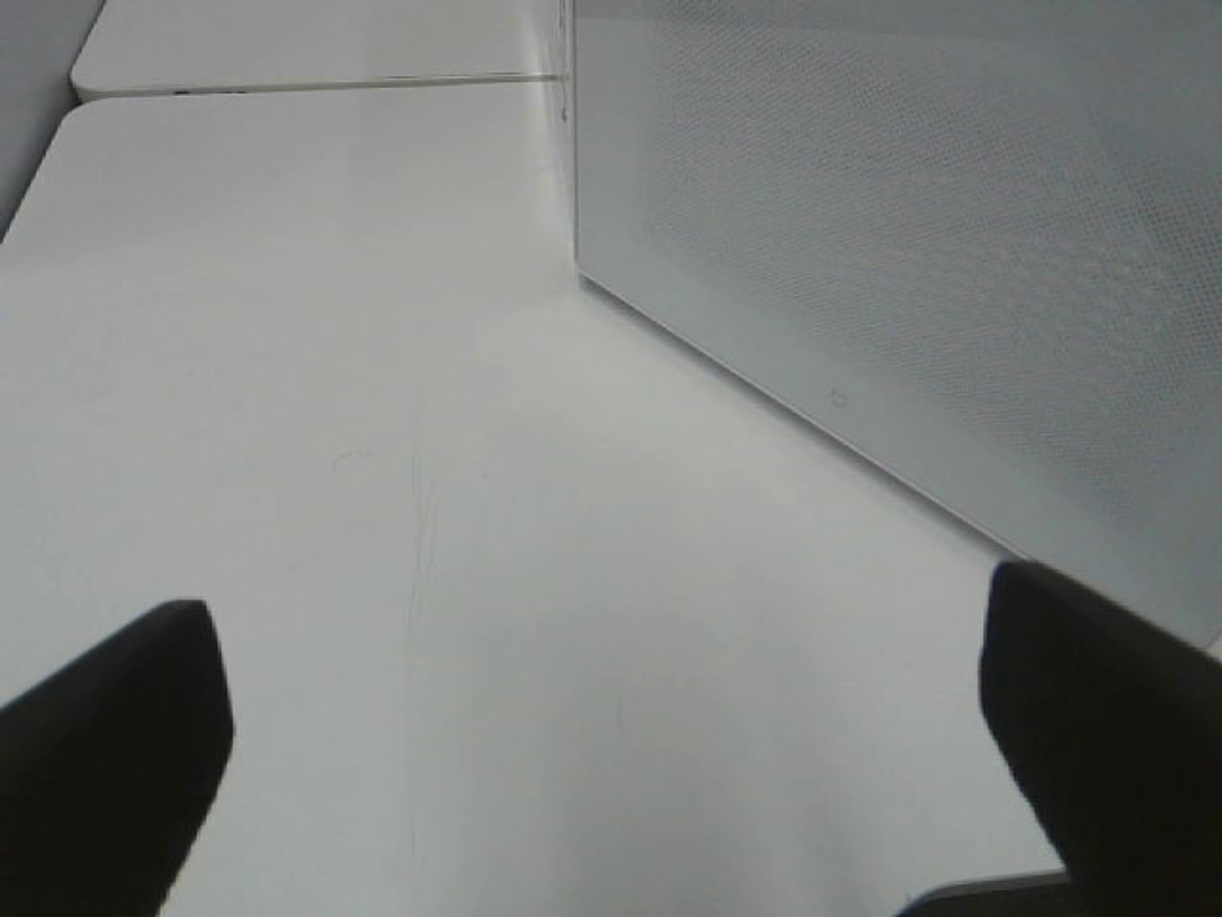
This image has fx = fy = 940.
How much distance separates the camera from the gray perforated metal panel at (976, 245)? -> roughly 34.7 centimeters
